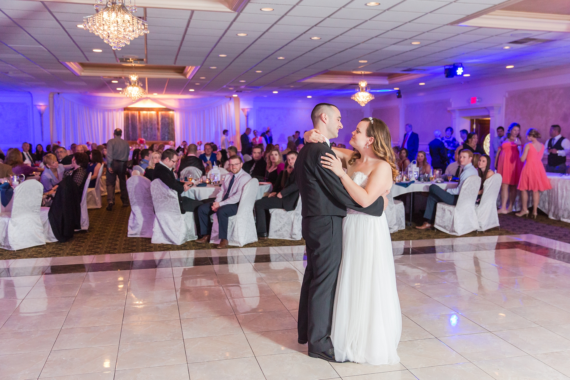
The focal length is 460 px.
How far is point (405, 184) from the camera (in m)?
6.961
